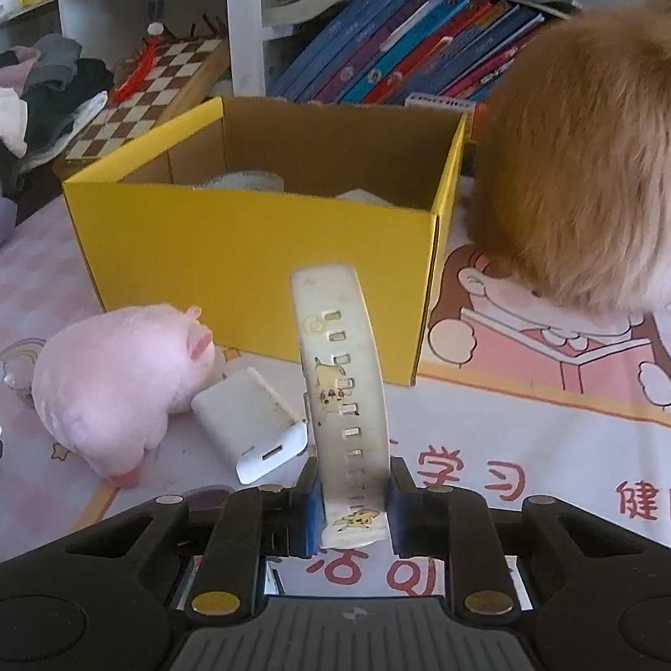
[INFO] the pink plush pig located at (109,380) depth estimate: 20cm
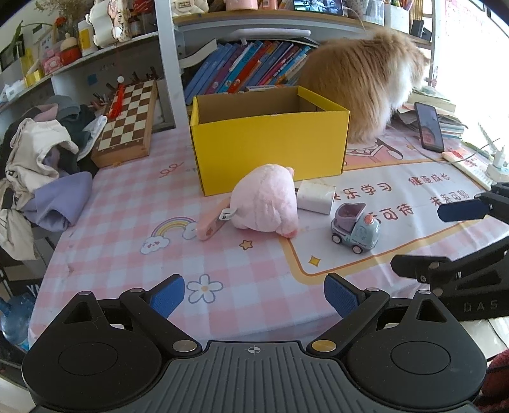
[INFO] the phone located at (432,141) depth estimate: 48cm
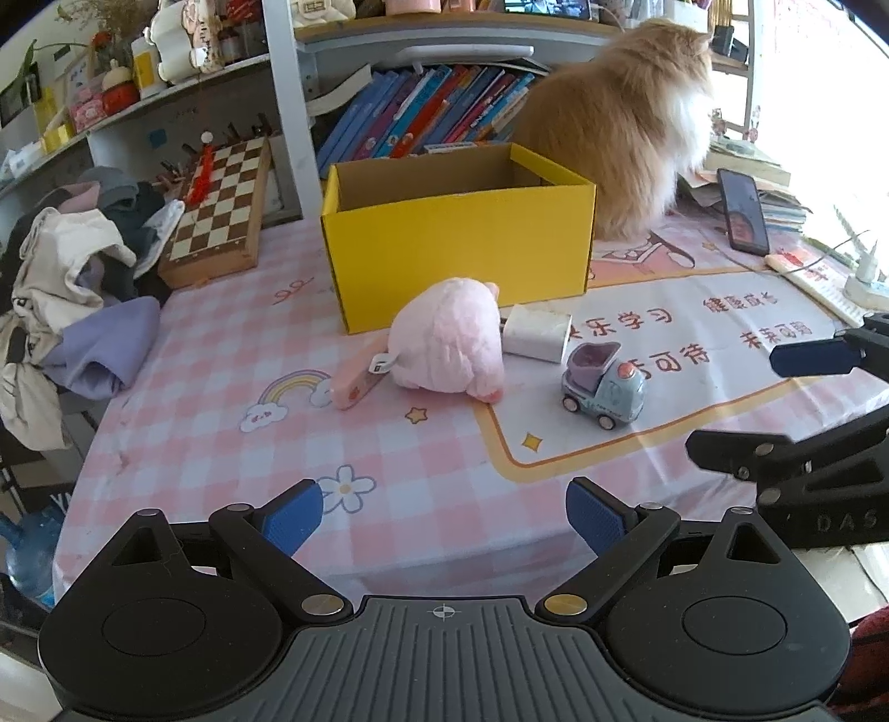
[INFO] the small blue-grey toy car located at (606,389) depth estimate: 26cm
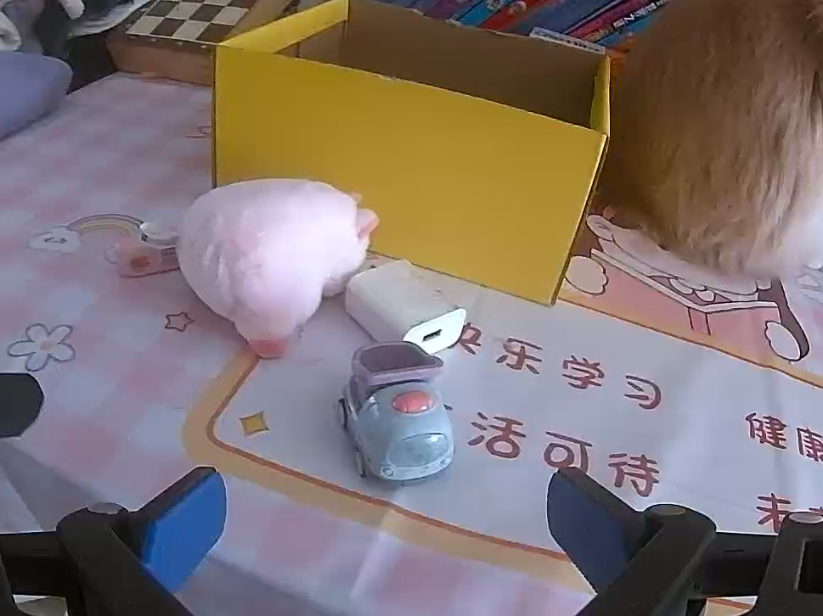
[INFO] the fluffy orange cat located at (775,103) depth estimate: 38cm
